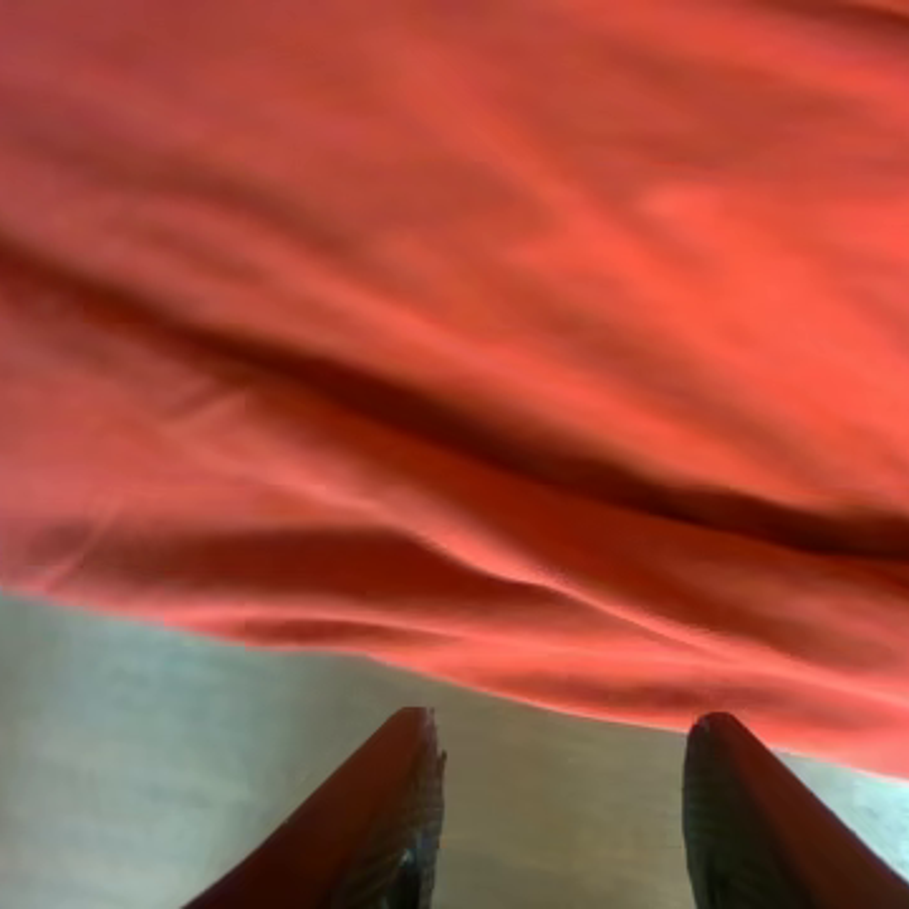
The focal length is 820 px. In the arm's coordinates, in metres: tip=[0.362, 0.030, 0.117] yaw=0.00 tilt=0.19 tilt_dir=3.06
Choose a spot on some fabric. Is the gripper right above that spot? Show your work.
Fabric: pixel (655, 362)
Where the gripper would land: (656, 395)
Error right in the image ~ 0.000 m
Error up in the image ~ 0.009 m
Image right, in the arm's axes = (cos(yaw), sin(yaw)) = (cos(0.00), sin(0.00)) = (1.000, 0.000)
Image up, in the arm's axes = (-sin(yaw), cos(yaw)) = (0.000, 1.000)
Move = error right * image right + error up * image up = 0.000 * (1.000, 0.000) + 0.009 * (0.000, 1.000) = (0.000, 0.009) m
Target = tip + move = (0.362, 0.030) + (0.000, 0.009) = (0.362, 0.039) m
Distance to move = sqrt(0.000**2 + 0.009**2) = 0.009 m
Lined up (within 0.02 m)? 0.009 < 0.02, so yes
